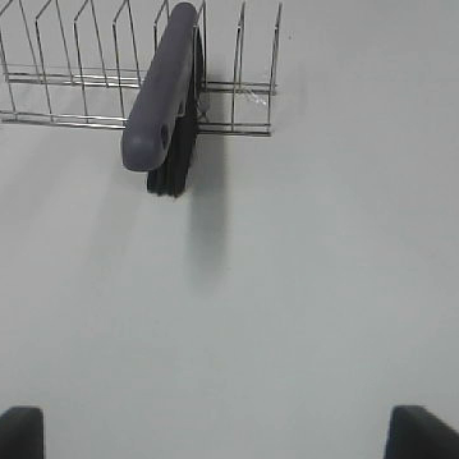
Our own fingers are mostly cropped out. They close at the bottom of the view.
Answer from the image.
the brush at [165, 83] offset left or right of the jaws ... 2.7 centimetres left
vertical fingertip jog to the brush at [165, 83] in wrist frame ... 4.2 centimetres up
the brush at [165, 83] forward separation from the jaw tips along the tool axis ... 38.7 centimetres
